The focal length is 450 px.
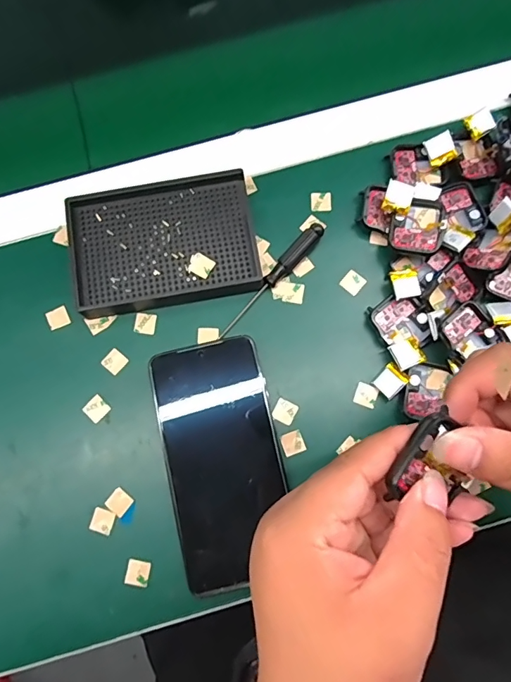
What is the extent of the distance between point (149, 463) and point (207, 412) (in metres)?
0.06

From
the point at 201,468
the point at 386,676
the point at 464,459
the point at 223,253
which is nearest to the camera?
the point at 386,676

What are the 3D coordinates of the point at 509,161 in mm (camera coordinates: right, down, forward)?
(186, -131, 333)

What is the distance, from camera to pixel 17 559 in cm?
31.9

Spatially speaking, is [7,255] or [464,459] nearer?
[464,459]

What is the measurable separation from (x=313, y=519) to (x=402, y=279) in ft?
0.66

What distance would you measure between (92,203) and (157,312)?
3.85 inches

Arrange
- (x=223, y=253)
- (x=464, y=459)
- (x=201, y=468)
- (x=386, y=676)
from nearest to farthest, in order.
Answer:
(x=386, y=676)
(x=464, y=459)
(x=201, y=468)
(x=223, y=253)

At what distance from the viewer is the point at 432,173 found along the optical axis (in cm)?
35.7

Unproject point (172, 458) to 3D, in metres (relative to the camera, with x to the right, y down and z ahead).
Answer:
(-0.056, 0.080, 0.310)

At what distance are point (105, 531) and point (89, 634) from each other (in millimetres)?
64

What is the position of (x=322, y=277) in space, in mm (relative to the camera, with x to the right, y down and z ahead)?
(51, -48, 348)

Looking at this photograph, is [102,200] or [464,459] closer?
[464,459]

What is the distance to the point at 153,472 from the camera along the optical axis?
32.0cm

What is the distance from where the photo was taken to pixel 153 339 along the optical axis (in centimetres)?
34.2

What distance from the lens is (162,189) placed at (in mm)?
351

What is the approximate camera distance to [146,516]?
0.32 meters

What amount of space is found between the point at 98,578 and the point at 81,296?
0.644 feet

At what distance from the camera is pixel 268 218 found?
0.36 metres

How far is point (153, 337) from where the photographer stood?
34.2 cm

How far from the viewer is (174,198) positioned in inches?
13.75

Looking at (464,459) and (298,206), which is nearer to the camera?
(464,459)

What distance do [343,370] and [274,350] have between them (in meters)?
0.05
